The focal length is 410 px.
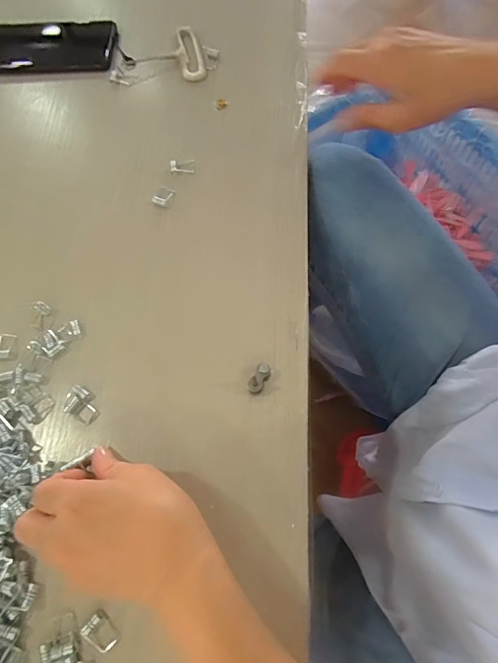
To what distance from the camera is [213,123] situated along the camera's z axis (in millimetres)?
422

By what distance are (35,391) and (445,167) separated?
94.9 cm

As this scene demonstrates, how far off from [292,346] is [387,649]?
29.1cm

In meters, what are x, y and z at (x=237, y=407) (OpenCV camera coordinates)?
(-0.009, 0.058, 0.315)

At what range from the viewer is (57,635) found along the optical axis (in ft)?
0.877

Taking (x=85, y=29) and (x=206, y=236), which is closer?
(x=206, y=236)

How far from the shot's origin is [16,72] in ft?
1.516

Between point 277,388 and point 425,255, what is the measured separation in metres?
0.200

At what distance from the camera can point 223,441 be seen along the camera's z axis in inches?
12.02

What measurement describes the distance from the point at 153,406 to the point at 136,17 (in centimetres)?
52.1

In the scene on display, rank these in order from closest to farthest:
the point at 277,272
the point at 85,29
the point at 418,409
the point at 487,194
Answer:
the point at 277,272 < the point at 418,409 < the point at 85,29 < the point at 487,194

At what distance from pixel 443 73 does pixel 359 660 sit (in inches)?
19.64

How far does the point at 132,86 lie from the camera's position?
44.2 cm

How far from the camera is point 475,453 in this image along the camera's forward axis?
27.1 centimetres

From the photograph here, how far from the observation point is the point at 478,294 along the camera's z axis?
0.411 m

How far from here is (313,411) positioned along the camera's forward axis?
1017mm

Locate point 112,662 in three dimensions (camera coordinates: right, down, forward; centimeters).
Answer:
(-8.7, 21.1, 26.3)

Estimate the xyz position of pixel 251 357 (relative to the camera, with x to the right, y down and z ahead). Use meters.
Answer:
(0.002, 0.021, 0.330)

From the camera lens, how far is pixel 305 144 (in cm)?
40.1

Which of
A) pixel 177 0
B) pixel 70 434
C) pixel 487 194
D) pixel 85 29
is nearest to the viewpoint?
pixel 70 434

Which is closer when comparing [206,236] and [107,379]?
[107,379]

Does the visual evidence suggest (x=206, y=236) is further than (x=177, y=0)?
No

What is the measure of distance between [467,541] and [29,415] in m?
0.313
